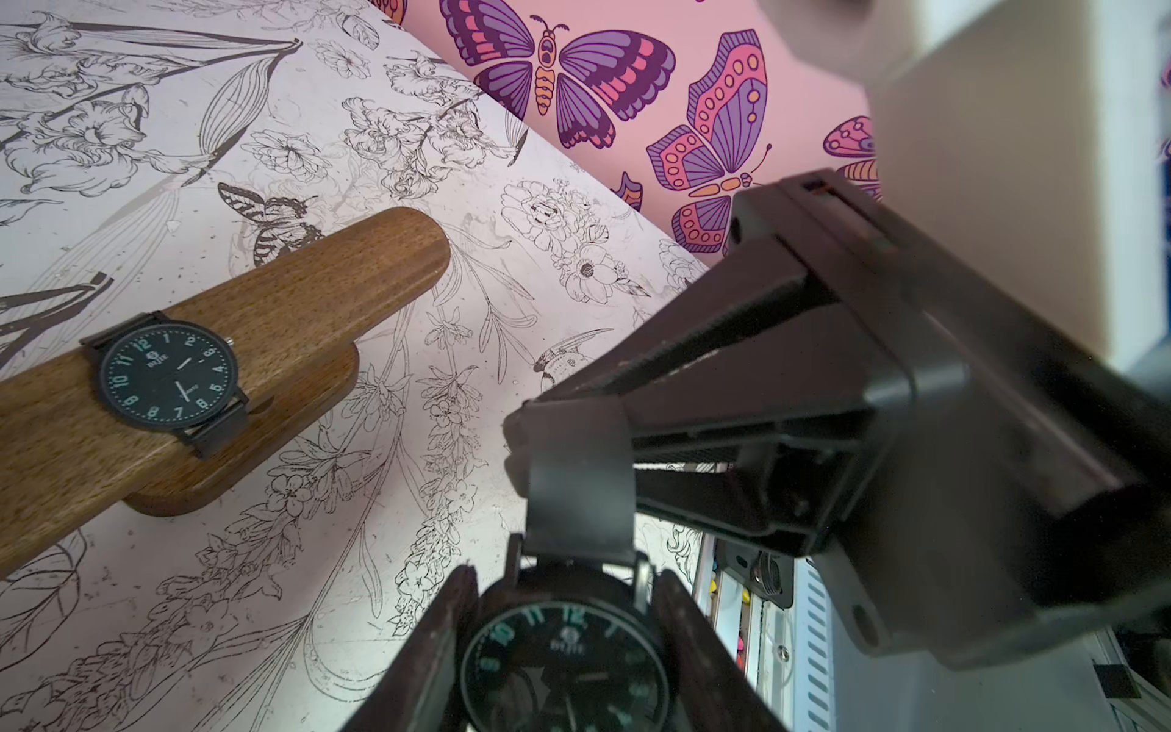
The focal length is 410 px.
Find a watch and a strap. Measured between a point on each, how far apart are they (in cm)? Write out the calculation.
Watch: pixel (164, 364), depth ~ 15.8 cm
Strap: pixel (579, 520), depth ~ 7.8 cm
Offset in the image plane ~ 15.9 cm
Depth offset = 15.8 - 7.8 = 8.0 cm
Distance = sqrt(offset in the image plane**2 + depth offset**2) = sqrt(15.9**2 + 8.0**2) = 17.8 cm
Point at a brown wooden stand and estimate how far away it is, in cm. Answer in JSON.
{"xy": [294, 311], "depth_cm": 19.9}
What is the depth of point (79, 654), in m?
0.172
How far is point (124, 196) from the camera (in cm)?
27.8
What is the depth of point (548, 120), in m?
0.583
